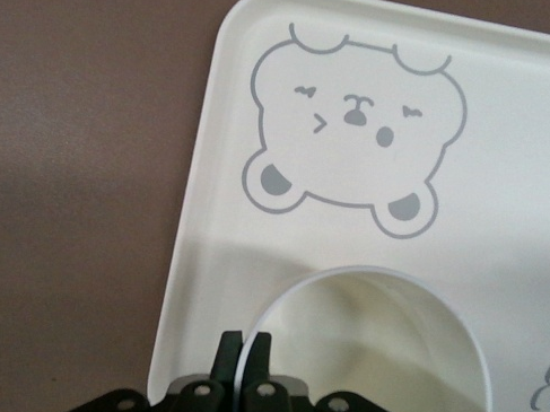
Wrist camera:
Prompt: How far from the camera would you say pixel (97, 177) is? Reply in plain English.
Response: About 21.1 centimeters.

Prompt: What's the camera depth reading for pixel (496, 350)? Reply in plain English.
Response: Pixel (496, 350) sits about 20.9 centimeters away.

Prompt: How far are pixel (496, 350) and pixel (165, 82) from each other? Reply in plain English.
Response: 20.5 centimeters

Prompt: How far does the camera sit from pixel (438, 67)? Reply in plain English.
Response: That's 20.9 centimeters.

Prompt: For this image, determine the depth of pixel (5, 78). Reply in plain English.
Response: Pixel (5, 78) sits about 21.2 centimeters away.

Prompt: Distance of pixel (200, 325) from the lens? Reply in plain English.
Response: Somewhere near 20.8 centimeters.

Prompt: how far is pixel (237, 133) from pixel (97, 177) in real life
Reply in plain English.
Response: Around 7.1 centimeters.

